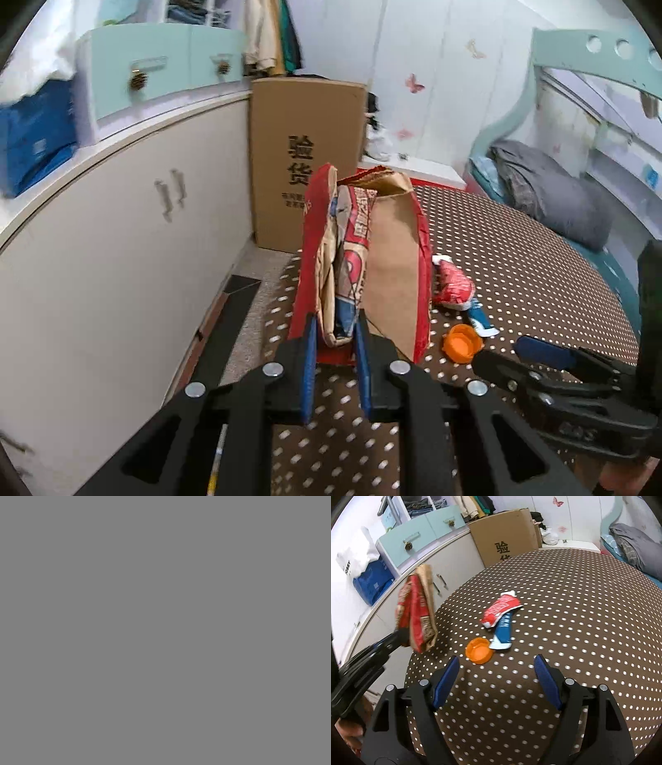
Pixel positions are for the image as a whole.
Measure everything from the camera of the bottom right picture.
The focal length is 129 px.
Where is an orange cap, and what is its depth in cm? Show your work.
Pixel: (479, 650)
Endpoints: (470, 660), (488, 641)
Size in pixels = √((488 − 470)² + (660 − 641)²) = 26 px
Actual size ≈ 3.2 cm
Distance from the camera = focal length × actual size / size in pixels = 129 × 3.2 / 26 = 15.9 cm
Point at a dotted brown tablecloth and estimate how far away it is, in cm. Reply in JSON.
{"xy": [579, 641], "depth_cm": 12.2}
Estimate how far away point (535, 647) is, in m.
0.136
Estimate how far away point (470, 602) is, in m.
0.227
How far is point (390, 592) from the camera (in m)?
0.444
